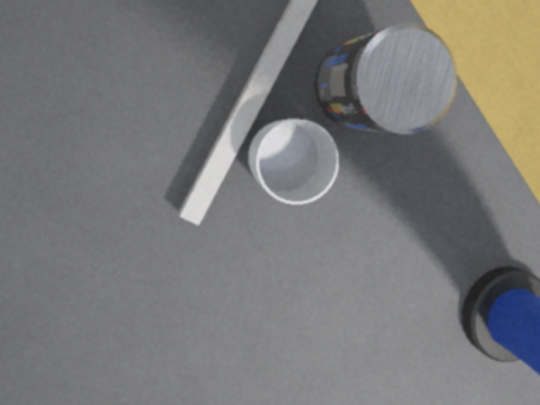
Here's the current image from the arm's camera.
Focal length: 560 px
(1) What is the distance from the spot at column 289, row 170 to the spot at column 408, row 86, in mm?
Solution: 138
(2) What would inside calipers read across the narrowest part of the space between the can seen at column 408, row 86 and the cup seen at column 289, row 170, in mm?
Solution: 17
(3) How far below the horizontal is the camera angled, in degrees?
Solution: 75
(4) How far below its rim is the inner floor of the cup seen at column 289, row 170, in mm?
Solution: 47
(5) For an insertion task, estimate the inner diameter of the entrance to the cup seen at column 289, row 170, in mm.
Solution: 61
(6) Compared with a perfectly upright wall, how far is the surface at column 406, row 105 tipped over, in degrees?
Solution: 90
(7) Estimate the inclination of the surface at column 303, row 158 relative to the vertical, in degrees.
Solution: 90
